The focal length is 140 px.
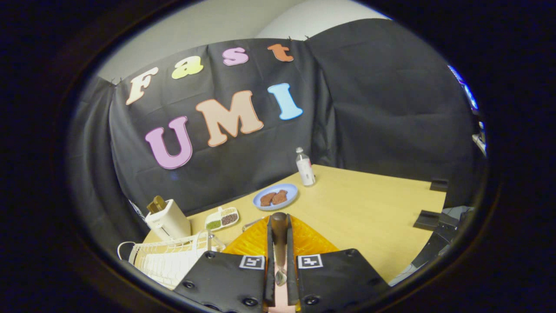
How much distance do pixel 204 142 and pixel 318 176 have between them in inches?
27.34

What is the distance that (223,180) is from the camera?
81.3 centimetres

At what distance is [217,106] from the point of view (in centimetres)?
76.1

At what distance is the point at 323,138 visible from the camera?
1.04 m

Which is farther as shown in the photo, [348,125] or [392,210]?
[348,125]

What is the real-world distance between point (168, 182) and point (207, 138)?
41.1cm

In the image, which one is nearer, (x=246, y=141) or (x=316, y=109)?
(x=246, y=141)

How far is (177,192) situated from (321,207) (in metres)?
0.82

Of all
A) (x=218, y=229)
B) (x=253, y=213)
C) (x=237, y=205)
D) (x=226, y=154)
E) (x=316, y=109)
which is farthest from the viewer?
(x=316, y=109)

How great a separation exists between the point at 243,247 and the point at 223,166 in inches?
31.53

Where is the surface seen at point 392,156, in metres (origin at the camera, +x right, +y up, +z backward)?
(0.769, 0.045, -0.770)

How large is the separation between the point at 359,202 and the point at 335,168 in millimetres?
417

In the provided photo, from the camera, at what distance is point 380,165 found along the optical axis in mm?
880

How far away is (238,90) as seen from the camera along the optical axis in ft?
2.65

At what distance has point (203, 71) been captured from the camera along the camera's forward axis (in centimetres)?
67.9

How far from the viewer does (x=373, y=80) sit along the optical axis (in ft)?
2.14

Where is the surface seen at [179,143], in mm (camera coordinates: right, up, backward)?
(-609, 127, -682)

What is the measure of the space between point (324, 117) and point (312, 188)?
2.298ft

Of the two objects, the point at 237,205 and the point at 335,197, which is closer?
the point at 335,197

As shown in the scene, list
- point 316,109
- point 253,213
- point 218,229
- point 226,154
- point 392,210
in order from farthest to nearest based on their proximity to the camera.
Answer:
point 316,109
point 226,154
point 253,213
point 218,229
point 392,210

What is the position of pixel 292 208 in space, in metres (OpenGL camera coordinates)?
(0.043, -0.198, -0.507)

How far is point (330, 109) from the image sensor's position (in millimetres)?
1061

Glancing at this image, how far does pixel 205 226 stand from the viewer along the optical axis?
469 mm
